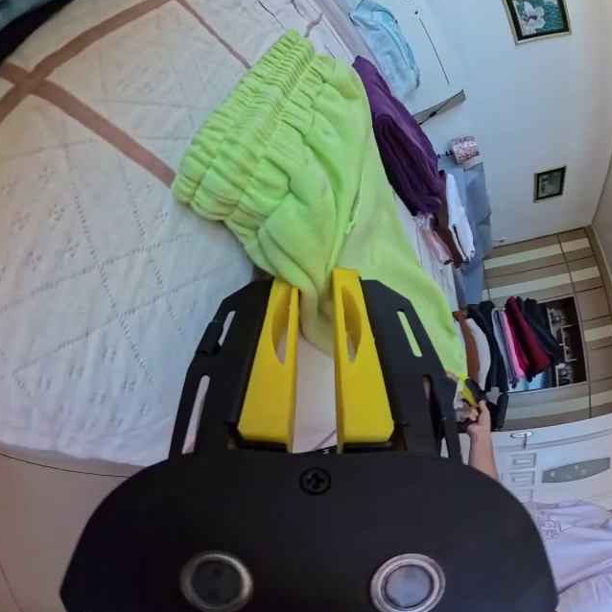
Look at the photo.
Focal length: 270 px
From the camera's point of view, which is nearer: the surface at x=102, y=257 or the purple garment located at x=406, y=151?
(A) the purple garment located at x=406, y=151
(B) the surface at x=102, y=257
B

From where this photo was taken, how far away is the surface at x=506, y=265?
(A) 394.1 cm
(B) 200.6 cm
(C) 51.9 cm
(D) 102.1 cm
A

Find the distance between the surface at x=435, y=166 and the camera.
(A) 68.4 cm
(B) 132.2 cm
A

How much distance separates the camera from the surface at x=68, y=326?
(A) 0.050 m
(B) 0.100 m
B

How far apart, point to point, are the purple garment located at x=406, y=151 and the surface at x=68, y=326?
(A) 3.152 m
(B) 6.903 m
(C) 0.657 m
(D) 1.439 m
C

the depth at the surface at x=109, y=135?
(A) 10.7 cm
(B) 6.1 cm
A

